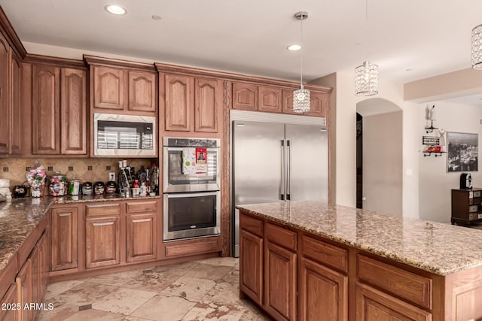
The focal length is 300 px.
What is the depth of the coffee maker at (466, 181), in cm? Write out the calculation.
Edge pixels: (465, 172), (465, 188)
Physical span ≈ 35.5 cm
Span in pixels = 188 − 172 = 16 px
Depth = focal length × physical span ÷ span in pixels = 300 × 35.5 ÷ 16 = 665.6 cm
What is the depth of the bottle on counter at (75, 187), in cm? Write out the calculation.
Edge pixels: (74, 178), (74, 195)
Physical span ≈ 20.4 cm
Span in pixels = 195 − 178 = 17 px
Depth = focal length × physical span ÷ span in pixels = 300 × 20.4 ÷ 17 = 360.0 cm
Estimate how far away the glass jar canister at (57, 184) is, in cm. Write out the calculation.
Edge pixels: (57, 173), (57, 196)
Physical span ≈ 27.3 cm
Span in pixels = 196 − 173 = 23 px
Depth = focal length × physical span ÷ span in pixels = 300 × 27.3 ÷ 23 = 356.1 cm
